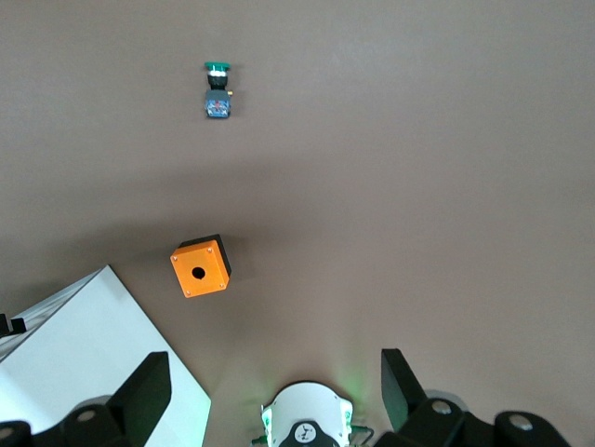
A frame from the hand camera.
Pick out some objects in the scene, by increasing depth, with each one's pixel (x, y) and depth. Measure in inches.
- white box: [81, 343]; 19.6 in
- orange box: [201, 266]; 22.9 in

